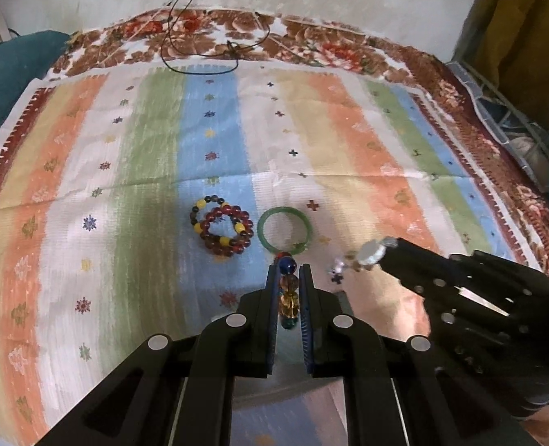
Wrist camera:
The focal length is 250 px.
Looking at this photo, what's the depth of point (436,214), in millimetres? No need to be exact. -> ~424 mm.
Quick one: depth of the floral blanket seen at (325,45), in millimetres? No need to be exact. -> ~681 mm.
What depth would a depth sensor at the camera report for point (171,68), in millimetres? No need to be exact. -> ~505 mm.
